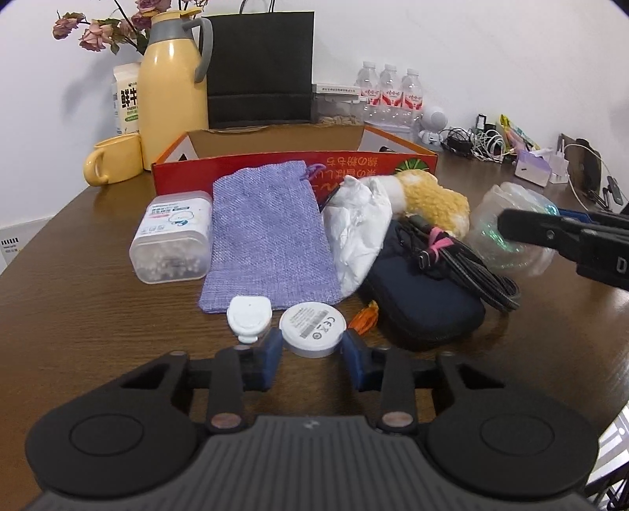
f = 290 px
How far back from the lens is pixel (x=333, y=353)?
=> 166 millimetres
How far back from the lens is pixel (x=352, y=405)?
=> 140 millimetres
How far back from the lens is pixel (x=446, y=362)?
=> 88 millimetres
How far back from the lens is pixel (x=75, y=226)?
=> 302 millimetres
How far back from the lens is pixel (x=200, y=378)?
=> 92 millimetres
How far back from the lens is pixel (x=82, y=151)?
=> 615 millimetres
